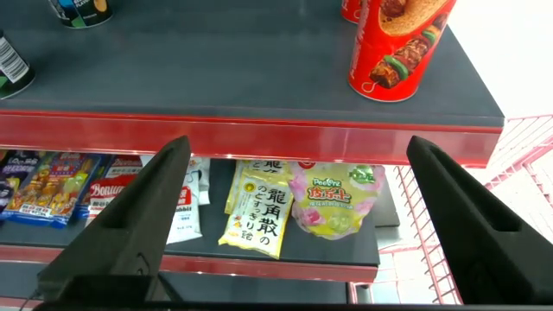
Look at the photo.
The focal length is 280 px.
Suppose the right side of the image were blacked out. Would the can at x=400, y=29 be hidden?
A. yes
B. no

A

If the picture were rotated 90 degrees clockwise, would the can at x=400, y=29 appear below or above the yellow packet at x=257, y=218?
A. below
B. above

A

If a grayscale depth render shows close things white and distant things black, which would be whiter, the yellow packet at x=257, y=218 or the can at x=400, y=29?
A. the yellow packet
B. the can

B

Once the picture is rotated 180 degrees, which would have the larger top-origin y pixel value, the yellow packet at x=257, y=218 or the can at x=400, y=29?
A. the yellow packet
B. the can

B

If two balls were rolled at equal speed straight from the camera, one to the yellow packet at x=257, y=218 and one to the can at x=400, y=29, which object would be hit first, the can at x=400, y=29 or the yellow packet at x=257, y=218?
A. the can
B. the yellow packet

A

